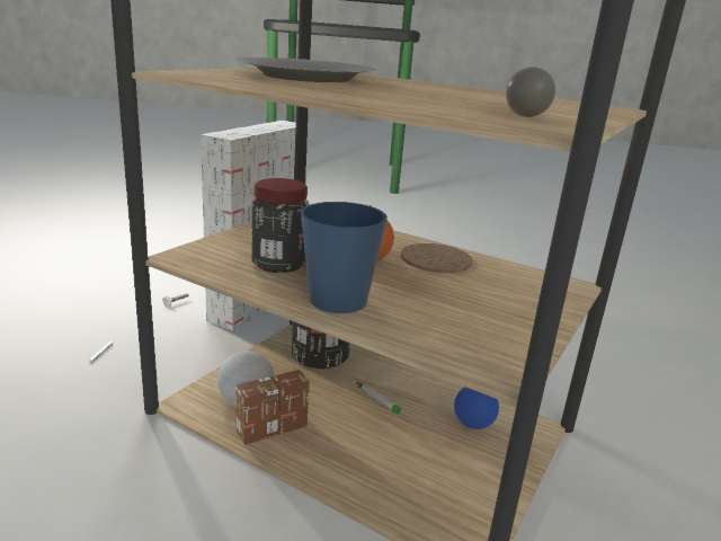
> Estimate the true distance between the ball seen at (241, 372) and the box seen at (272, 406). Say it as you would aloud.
sixty-two millimetres
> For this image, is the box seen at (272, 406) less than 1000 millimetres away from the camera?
yes
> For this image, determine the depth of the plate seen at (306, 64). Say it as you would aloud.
seven hundred twenty-four millimetres
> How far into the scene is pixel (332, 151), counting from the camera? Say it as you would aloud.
two thousand two hundred ninety-nine millimetres
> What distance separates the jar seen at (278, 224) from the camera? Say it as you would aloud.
six hundred thirty-five millimetres
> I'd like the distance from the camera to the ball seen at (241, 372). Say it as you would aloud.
seven hundred twenty-five millimetres
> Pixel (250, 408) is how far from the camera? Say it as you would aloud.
six hundred seventy-nine millimetres
